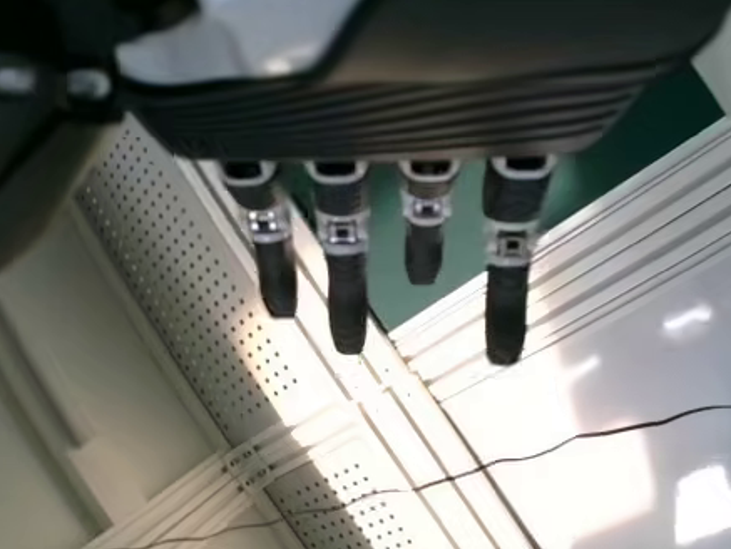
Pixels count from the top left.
Need the closer of point 623,389 and point 713,189 to the camera.

point 713,189

What's the distance from my viewpoint to point 2,328 in cm? Digits only.

81.5

does point 408,298 exceed 43 centimeters in distance from the camera
Write 1 for yes and 0 for no.

1

I'd like to know which is nearer the camera: point 720,126 or point 624,474.

point 720,126

how far point 408,298 from point 720,126
(in cm) Digits only.

41.0

the depth at point 362,452 in cm? Digits only.

86.6

Distance from point 624,474 to point 713,189 in cm? Digits only.

35.3

